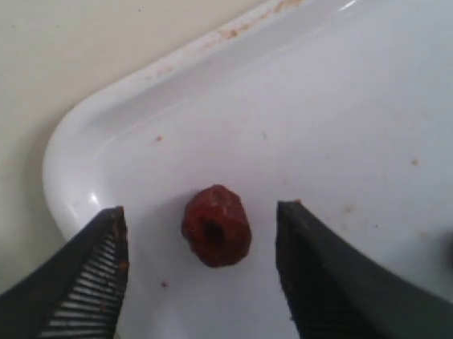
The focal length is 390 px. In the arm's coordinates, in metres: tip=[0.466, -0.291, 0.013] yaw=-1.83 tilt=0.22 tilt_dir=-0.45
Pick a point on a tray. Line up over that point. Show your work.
Tray: at (314, 100)
Spot straight below the gripper: (198, 219)
Gap right in the image ≈ 0.044 m
Gap up in the image ≈ 0.037 m
Image right, in the arm's axes = (cos(yaw), sin(yaw)) = (cos(-1.83), sin(-1.83)) = (-0.256, -0.967)
Image up, in the arm's axes = (-sin(yaw), cos(yaw)) = (0.967, -0.256)
Move = gap right · image right + gap up · image up = 0.044 · (-0.256, -0.967) + 0.037 · (0.967, -0.256) = (0.025, -0.052) m
New position = tip + move = (0.466, -0.291) + (0.025, -0.052) = (0.491, -0.343) m
Length of the move = √(0.025² + (-0.052)²) = 0.058 m
Already lined up (within 0.02 m)? 0.058 ≥ 0.02, so no
